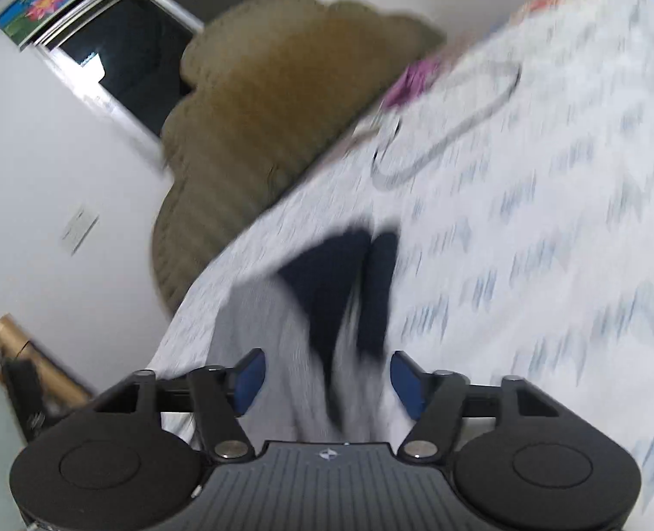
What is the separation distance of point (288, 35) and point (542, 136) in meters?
1.368

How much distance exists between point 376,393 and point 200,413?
13.8 cm

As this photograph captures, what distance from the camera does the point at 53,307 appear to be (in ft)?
2.890

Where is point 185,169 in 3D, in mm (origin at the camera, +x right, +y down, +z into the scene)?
(-507, -353, 1048)

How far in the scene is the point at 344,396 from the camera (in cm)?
19.8

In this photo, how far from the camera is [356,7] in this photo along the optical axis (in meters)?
1.316

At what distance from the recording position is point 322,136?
4.169ft

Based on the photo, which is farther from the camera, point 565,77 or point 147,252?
point 147,252

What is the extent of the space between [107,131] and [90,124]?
9.5 cm

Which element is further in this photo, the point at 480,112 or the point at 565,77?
the point at 480,112

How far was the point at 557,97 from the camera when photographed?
0.791ft

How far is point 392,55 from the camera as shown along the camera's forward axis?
4.629 ft

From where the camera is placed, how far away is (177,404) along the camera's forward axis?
0.268 ft

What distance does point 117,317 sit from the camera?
0.997 m

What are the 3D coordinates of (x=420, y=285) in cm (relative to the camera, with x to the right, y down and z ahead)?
(6.8, 1.4, 22.9)

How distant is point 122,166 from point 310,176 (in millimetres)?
734

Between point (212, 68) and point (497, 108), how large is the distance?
115.0 centimetres

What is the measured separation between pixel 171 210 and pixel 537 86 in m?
1.103

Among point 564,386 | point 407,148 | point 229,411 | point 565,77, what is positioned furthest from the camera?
point 407,148

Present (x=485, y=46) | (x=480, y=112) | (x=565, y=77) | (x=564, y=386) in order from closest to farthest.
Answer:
(x=564, y=386) → (x=565, y=77) → (x=480, y=112) → (x=485, y=46)

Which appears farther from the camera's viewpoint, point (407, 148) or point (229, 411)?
point (407, 148)

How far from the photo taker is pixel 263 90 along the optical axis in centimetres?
114.5

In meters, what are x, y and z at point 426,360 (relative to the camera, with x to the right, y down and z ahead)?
(0.059, 0.056, 0.179)
